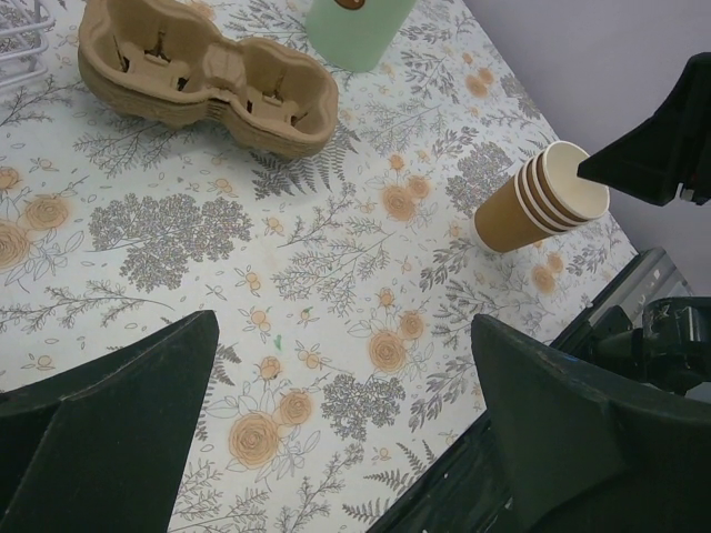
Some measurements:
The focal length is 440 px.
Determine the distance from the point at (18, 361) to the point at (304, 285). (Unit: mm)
Roughly 222 mm in a straight line.
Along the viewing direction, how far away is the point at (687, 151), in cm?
The point at (687, 151) sits about 29.9 cm away.
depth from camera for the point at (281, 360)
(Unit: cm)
37.2 cm or so.
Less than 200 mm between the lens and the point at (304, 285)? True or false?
False
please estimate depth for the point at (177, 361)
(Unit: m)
0.117 m or so.
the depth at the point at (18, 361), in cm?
It's about 29.3 cm away.
